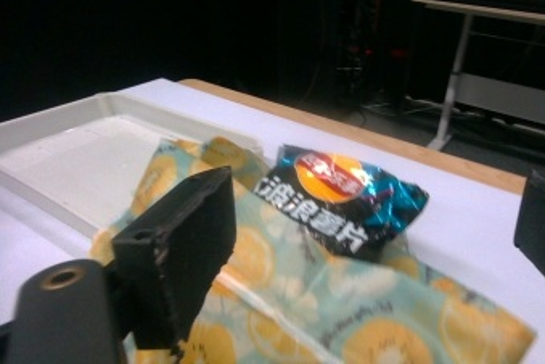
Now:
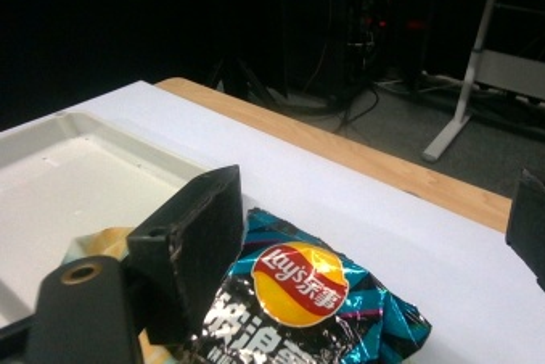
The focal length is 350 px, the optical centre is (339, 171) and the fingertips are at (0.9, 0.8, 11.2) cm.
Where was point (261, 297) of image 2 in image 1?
[302, 181]
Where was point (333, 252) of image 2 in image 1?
[352, 159]
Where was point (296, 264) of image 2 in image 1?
[326, 164]
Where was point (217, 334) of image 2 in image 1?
[272, 202]
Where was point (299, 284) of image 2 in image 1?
[329, 176]
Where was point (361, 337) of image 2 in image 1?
[376, 211]
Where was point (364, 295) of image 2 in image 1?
[378, 183]
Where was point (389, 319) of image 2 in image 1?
[397, 199]
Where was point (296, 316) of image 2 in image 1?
[328, 195]
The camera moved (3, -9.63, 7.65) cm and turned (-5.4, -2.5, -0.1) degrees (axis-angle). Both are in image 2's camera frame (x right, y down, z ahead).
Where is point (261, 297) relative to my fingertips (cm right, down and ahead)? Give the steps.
Match in image 1: (302, 181)
Lens distortion: small
With the camera's turn undone = (302, 181) rotated by (5.4, 2.5, 0.1) degrees = (317, 148)
Disparity in y = 148 − 297 = -149 px
Pixels from centre = 148 − 171 = -23 px
Depth = (focal length × move down − pixels from centre × move ahead) / disparity = (350 × (-9.63) − (-23) × 7.65) / (-149) = (-3370.5 − (-175.95)) / (-149) = -3194.55 / (-149) = 21.4 cm
Right of the camera = (x − centre x) × depth / focal length = (261 − 339) × 21.4 / 350 = -4.8 cm
Down from the camera = (y − centre y) × depth / focal length = (297 − 171) × 21.4 / 350 = 7.7 cm
From the fingertips = (right, down, depth) − fingertips = (-4.8, 7.7, 21.4) − (0.9, 0.8, 11.2) = (-5.7, 6.9, 10.2) cm
Between the fingers? no
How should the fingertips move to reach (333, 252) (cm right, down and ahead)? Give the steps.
Match in image 1: (352, 159)
Lens distortion: small
With the camera's turn undone = (352, 159) rotated by (5.4, 2.5, 0.1) degrees = (368, 126)
Disparity in y = 126 − 252 = -126 px
Pixels from centre = 126 − 171 = -45 px
Depth = (focal length × move down − pixels from centre × move ahead) / disparity = (350 × (-9.63) − (-45) × 7.65) / (-126) = (-3370.5 − (-344.25)) / (-126) = -3026.25 / (-126) = 24.0 cm
Right of the camera = (x − centre x) × depth / focal length = (333 − 339) × 24.0 / 350 = -0.4 cm
Down from the camera = (y − centre y) × depth / focal length = (252 − 171) × 24.0 / 350 = 5.6 cm
From the fingertips = (right, down, depth) − fingertips = (-0.4, 5.6, 24.0) − (0.9, 0.8, 11.2) = (-1.3, 4.8, 12.8) cm
Between the fingers? no
